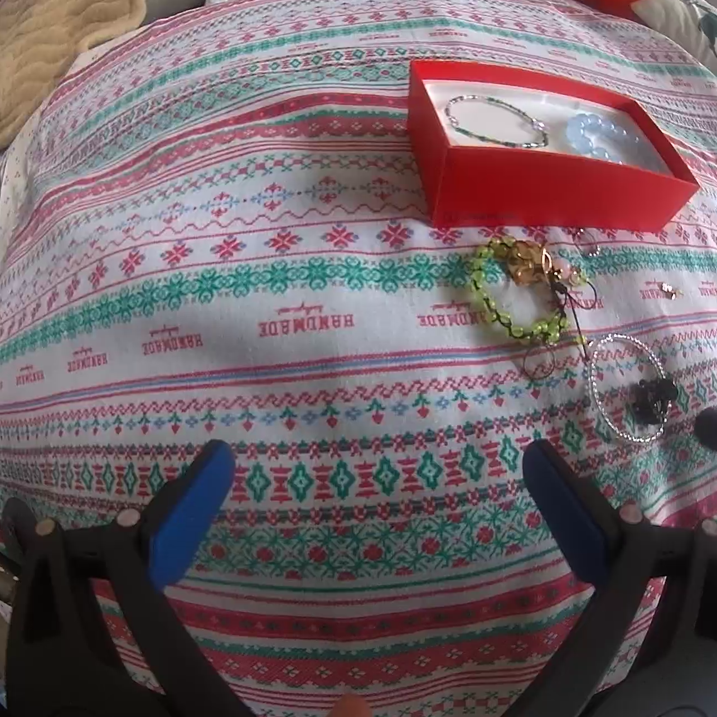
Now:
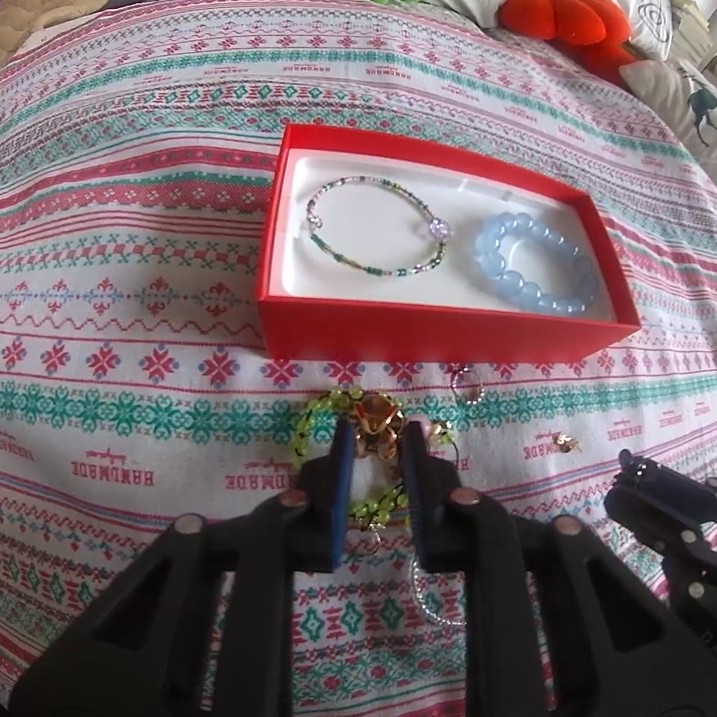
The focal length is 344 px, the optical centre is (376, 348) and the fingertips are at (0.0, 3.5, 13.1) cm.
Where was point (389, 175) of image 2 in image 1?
[491, 94]
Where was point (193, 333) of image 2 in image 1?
[366, 212]
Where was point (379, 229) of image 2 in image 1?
[498, 126]
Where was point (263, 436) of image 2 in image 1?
[443, 282]
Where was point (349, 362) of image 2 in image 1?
[496, 226]
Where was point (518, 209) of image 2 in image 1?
[588, 112]
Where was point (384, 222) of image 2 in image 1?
[500, 122]
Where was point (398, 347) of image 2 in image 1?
[531, 212]
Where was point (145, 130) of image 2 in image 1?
[264, 88]
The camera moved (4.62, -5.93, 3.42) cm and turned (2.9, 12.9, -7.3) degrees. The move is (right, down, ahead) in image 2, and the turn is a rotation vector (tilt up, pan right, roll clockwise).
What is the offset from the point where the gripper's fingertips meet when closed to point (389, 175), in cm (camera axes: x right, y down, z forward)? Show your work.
Match in image 1: (491, 94)
Lens distortion: too large to triangulate
Depth by eye: about 15.0 cm
Right of the camera: about 0.6 cm
Down from the camera: about -8.3 cm
From the fingertips = (right, down, depth) - fingertips = (0.6, -8.3, 15.0) - (0.0, 3.5, 13.1) = (0.6, -11.8, 1.9) cm
Between the fingers? no
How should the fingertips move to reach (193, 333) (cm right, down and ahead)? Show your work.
Match in image 1: (366, 212)
Lens distortion: too large to triangulate
Depth by eye: about 13.8 cm
Right of the camera: about -8.1 cm
Down from the camera: about -0.7 cm
From the fingertips = (right, down, depth) - fingertips = (-8.1, -0.7, 13.8) - (0.0, 3.5, 13.1) = (-8.1, -4.2, 0.7) cm
Between the fingers? no
